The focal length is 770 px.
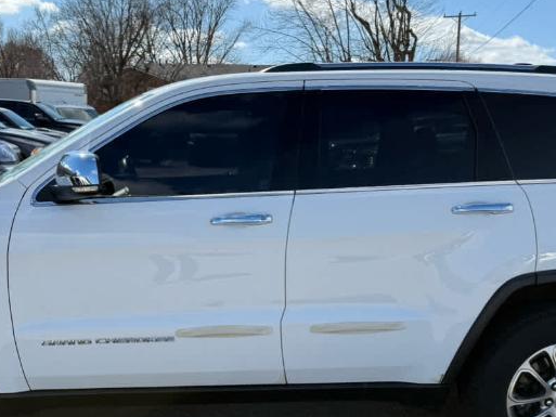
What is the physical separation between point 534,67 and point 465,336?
55.5 inches

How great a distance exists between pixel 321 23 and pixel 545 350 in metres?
33.4

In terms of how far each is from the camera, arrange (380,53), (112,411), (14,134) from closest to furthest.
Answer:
(112,411), (14,134), (380,53)

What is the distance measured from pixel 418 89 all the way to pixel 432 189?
0.49 m

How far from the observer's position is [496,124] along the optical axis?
3582 mm

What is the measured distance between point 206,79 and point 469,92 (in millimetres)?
1190

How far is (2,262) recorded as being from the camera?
3.14m

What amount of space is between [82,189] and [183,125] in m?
0.56

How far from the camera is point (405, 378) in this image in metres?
3.39

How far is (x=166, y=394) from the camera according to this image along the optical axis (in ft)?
10.7

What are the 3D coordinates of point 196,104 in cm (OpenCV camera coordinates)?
(-36, -46, 345)

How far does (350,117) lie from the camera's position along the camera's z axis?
3.53 metres

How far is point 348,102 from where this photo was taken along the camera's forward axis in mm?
3546

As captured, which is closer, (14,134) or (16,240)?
(16,240)

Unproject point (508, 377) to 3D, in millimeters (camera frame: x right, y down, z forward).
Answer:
(1010, 744, 3404)

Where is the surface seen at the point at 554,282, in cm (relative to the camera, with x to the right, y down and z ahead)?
(119, 33, 342)

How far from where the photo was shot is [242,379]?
10.8ft

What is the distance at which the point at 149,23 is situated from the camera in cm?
5002

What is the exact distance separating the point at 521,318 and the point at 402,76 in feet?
3.98

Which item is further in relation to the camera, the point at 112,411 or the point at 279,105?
the point at 112,411

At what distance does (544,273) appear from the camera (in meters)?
3.39

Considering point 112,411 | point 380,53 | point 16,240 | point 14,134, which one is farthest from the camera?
point 380,53

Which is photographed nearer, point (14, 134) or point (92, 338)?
point (92, 338)
